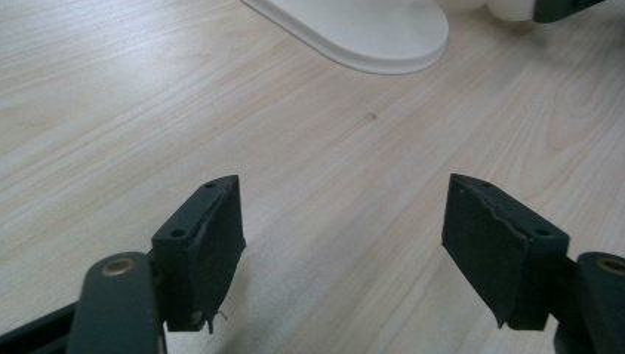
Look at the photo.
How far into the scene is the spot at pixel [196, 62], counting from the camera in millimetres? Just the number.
173

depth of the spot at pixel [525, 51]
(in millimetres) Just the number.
225

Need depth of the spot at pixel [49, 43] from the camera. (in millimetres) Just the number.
166

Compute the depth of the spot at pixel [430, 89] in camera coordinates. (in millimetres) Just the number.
188

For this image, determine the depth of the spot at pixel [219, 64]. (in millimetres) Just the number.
175

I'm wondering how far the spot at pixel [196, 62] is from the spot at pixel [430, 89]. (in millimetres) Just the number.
133

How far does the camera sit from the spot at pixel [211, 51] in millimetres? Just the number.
179

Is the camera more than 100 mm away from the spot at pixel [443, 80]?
Yes

